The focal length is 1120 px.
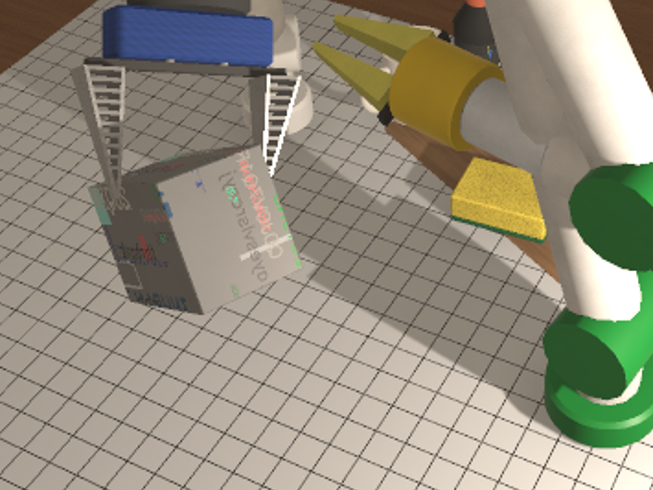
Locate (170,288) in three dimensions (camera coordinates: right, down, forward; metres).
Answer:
(-0.089, 0.024, 0.671)

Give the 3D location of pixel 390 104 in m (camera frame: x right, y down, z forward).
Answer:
(0.048, -0.106, 0.848)

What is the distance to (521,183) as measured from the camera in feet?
3.663

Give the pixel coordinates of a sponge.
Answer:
(499, 201)

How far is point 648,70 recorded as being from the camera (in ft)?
8.044

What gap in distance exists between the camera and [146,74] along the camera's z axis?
1.358 metres

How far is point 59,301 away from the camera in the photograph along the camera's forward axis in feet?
3.663

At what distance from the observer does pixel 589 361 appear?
871 millimetres

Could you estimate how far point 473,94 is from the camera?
81.0cm

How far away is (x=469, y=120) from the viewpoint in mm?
811

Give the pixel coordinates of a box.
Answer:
(197,229)

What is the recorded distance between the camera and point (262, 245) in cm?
65.7
